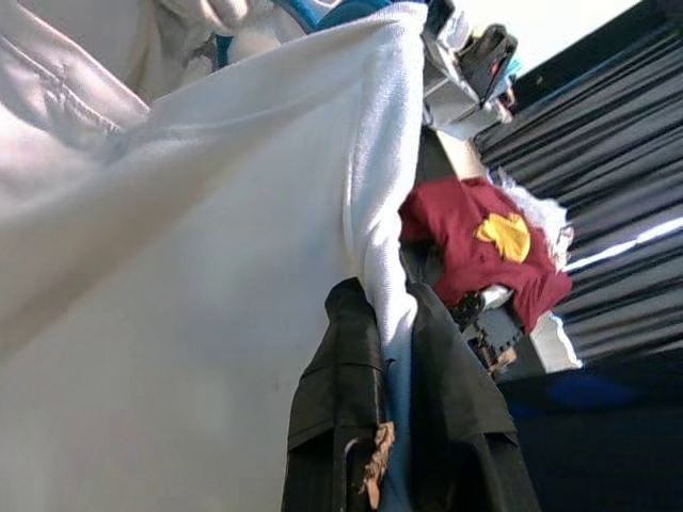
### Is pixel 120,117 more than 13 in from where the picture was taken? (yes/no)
No.

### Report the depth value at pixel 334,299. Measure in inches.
3.2 in.

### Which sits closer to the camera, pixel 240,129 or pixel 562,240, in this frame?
Pixel 240,129.

